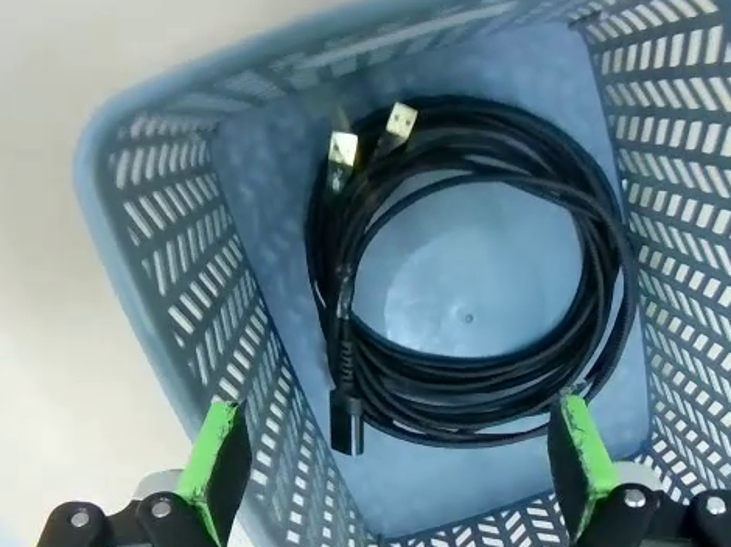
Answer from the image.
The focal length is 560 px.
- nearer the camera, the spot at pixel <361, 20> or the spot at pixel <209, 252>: The spot at pixel <361, 20>
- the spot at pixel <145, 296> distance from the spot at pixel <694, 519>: 15.5 cm
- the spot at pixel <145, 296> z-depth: 16.4 cm
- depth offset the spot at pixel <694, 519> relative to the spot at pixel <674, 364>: -19.2 cm
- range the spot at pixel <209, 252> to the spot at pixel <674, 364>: 24.6 cm
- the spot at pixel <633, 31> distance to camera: 21.1 cm
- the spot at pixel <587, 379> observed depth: 30.8 cm
